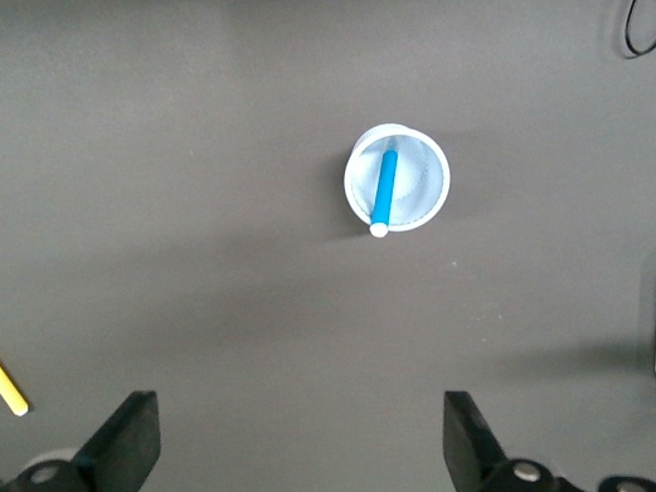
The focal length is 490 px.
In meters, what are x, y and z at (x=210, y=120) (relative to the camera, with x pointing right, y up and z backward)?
(-0.122, 0.131, -0.504)

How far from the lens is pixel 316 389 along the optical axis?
0.598 metres

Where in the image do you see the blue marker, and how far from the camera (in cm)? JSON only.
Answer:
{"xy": [384, 190], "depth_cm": 43.7}

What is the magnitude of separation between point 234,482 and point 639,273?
0.557 meters

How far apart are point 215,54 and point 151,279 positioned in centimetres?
26.0

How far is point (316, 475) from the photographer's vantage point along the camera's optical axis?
63.6 cm

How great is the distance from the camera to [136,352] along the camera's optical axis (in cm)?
59.0

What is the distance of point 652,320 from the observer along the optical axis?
55.9 cm

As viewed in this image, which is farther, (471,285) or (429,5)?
(471,285)

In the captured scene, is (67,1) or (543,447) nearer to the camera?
(67,1)

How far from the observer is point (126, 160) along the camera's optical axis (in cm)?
52.0

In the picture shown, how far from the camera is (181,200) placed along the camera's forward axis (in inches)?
20.90

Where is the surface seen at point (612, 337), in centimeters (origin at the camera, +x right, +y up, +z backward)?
(33.1, -10.7, -56.7)

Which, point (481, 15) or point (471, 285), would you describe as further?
point (471, 285)

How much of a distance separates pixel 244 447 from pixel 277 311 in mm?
198

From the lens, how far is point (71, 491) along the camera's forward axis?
0.099 metres

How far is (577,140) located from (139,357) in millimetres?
554

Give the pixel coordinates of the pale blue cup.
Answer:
(427,173)

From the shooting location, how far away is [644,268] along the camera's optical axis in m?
0.541
